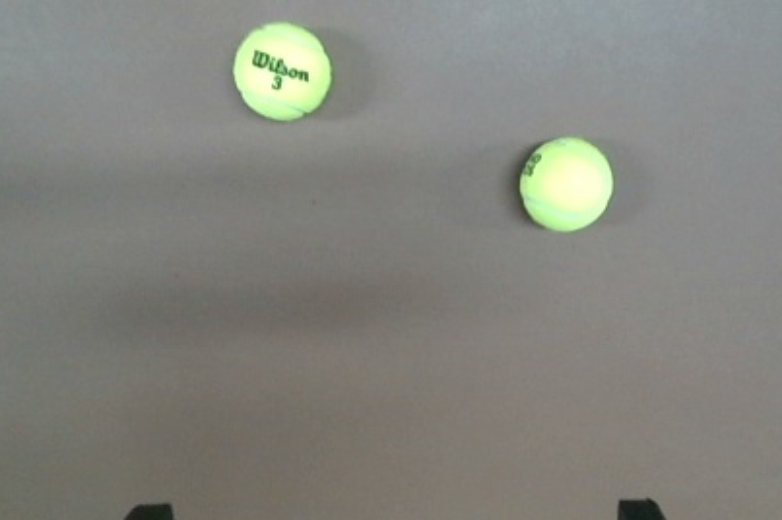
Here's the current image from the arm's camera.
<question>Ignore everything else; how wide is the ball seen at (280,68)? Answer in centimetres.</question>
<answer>6.7 centimetres</answer>
